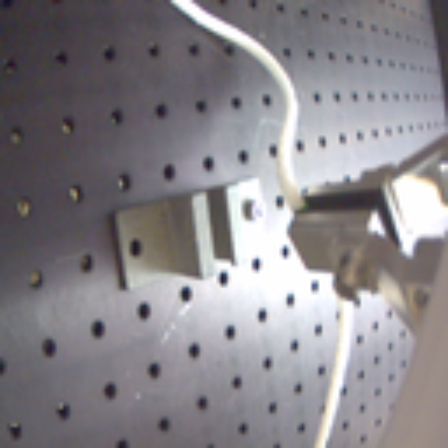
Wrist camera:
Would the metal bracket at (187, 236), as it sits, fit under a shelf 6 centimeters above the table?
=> Yes
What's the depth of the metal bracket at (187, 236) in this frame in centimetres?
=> 17.0
